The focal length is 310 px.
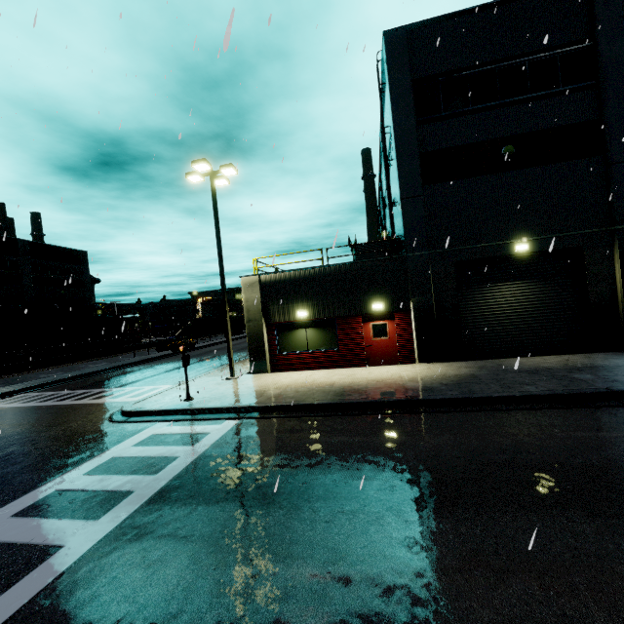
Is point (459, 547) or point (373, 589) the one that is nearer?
point (373, 589)

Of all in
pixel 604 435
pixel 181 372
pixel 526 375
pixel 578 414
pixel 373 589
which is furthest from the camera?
pixel 181 372

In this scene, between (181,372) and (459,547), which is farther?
(181,372)

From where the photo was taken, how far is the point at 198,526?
15.7 ft

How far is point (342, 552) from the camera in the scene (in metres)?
3.98

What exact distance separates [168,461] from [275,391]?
4886 mm

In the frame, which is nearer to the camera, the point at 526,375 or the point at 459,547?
the point at 459,547

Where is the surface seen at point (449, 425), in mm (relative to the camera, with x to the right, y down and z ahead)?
(3344, 2753, 7562)

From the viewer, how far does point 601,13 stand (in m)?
12.3

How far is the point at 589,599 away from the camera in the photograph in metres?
3.07

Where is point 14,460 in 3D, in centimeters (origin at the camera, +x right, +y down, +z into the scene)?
(-779, 389, 816)

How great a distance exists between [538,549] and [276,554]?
10.5 feet

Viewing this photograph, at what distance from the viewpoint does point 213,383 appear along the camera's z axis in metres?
14.3

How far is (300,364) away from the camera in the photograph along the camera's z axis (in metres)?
15.3

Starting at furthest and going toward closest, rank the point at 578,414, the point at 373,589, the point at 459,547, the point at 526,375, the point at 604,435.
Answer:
1. the point at 526,375
2. the point at 578,414
3. the point at 604,435
4. the point at 459,547
5. the point at 373,589

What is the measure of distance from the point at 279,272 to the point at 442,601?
1325 cm

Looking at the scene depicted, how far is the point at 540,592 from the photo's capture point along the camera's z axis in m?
3.19

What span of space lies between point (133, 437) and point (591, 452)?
1085cm

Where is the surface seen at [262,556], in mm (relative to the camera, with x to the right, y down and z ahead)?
(-639, 3168, 4047)

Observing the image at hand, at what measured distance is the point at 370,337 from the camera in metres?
14.7

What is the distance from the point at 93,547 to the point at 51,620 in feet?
3.77

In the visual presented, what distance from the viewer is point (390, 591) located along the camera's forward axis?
3369 millimetres

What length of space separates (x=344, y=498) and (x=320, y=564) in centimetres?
133
